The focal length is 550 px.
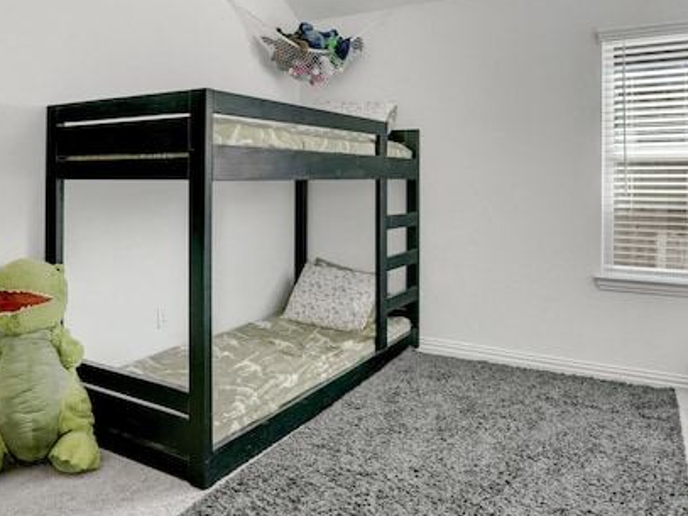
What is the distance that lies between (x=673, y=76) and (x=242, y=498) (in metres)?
2.76

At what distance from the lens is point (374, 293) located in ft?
11.0

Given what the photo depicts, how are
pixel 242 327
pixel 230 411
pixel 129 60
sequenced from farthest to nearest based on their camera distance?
1. pixel 242 327
2. pixel 129 60
3. pixel 230 411

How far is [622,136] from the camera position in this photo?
2.84m

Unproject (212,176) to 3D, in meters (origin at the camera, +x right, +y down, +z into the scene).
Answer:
(-0.45, -0.28, 1.93)

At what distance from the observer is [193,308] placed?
1.98 m

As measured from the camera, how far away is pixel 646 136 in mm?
2786

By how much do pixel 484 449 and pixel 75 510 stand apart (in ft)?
4.73

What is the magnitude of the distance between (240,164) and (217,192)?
4.02 feet

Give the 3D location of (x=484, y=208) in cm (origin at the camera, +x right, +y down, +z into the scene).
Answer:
(85, -30, 327)

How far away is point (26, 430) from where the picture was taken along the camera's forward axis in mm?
2078

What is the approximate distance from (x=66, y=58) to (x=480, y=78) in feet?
7.07

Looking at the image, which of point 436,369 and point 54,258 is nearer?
point 54,258

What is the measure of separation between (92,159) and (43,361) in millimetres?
779

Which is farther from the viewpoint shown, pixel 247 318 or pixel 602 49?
pixel 247 318

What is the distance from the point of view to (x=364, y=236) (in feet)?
12.0

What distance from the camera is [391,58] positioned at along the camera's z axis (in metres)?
3.49

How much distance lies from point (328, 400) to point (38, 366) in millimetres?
1184

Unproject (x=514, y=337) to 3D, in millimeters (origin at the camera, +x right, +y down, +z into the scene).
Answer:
(1012, 465, 3246)

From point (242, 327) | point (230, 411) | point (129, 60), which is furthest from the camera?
point (242, 327)

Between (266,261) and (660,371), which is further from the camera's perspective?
(266,261)

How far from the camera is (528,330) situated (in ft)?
10.5

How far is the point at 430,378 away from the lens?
298 cm
